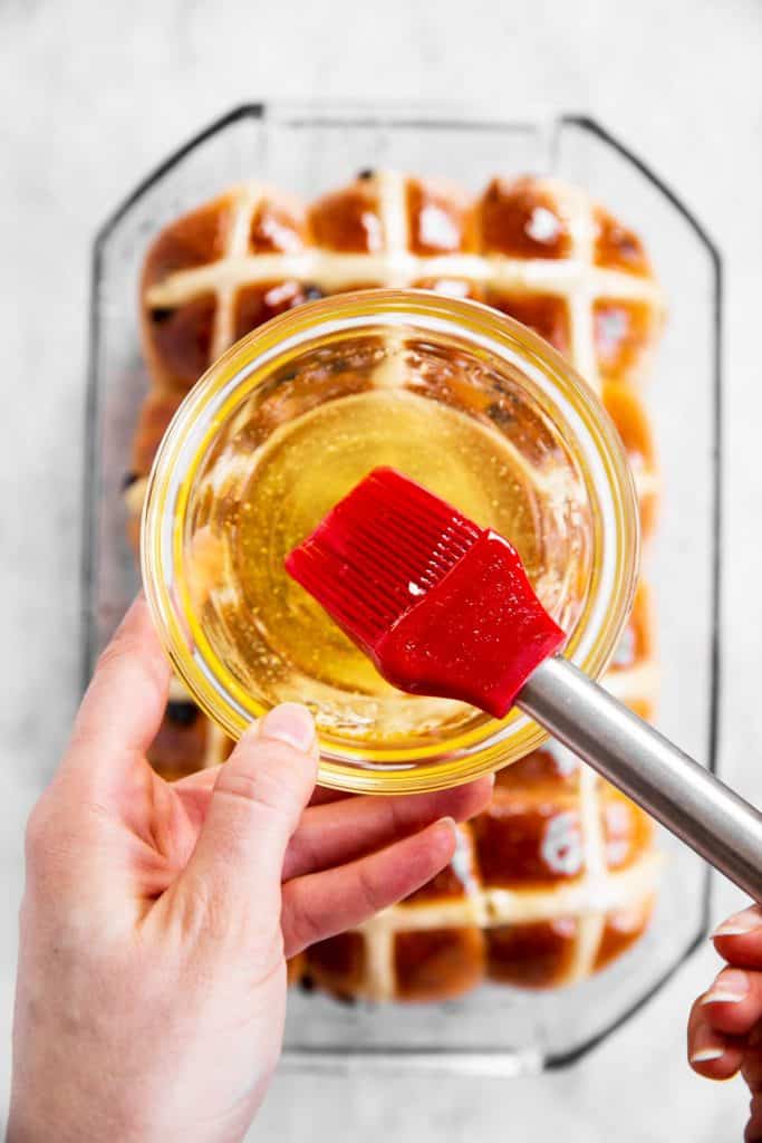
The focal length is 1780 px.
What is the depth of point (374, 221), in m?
0.600
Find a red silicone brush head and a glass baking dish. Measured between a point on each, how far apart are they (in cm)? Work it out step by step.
Red silicone brush head: pixel (427, 592), depth ≈ 43.7 cm
Glass baking dish: pixel (672, 557), depth ≈ 63.9 cm
Offset across the image ≈ 9.4 cm
Depth offset = 63.9 - 43.7 = 20.2 cm
Straight-line distance = √(offset across the image² + depth offset²) = √(9.4² + 20.2²) = 22.3 cm
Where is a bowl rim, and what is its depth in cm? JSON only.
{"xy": [288, 347], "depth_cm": 48.7}
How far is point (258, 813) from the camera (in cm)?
43.4
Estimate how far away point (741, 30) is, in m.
0.662
